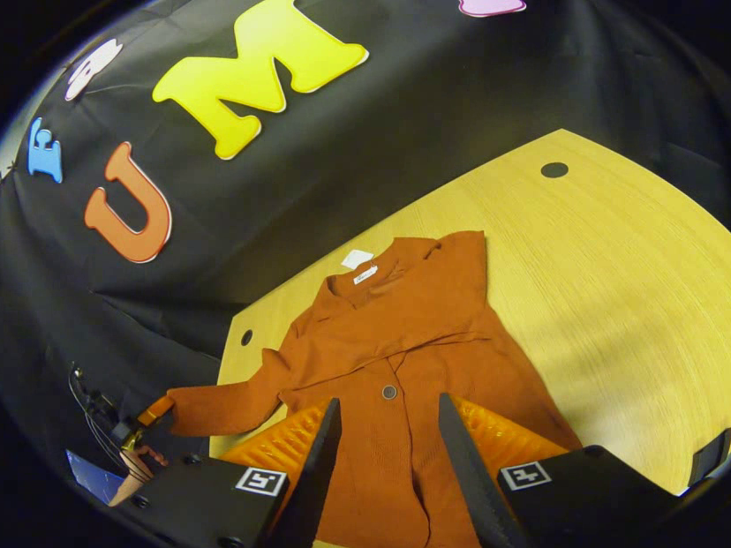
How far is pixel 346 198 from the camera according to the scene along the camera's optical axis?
611 mm

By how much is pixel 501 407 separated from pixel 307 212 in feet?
1.858

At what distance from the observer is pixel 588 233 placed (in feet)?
1.087

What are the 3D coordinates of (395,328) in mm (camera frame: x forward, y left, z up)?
(409, -43, -91)

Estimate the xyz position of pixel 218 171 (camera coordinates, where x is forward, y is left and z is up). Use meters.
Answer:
(0.512, 0.316, 0.247)

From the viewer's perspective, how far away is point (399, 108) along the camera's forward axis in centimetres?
46.2

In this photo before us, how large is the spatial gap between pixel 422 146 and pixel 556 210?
0.306 metres

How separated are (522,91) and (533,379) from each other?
0.636m

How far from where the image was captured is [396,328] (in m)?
0.407

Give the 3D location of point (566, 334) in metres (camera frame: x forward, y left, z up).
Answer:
(0.276, -0.243, -0.083)

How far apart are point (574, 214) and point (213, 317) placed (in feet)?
3.136

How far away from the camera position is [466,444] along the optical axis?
3.50 inches

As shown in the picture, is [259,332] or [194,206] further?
[259,332]

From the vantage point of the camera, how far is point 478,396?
0.295m

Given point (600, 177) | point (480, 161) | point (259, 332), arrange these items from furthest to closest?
point (259, 332) > point (480, 161) > point (600, 177)

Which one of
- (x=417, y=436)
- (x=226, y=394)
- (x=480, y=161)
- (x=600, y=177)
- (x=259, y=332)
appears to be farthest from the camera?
(x=259, y=332)

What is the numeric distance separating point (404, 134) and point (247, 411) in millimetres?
720

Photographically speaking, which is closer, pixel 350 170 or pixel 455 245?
pixel 455 245

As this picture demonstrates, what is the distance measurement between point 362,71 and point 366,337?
53.4 cm

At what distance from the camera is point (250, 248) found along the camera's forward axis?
2.171ft

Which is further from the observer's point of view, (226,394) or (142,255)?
(142,255)

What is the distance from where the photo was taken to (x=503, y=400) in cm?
27.3

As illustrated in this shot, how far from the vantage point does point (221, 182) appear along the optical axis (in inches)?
20.84
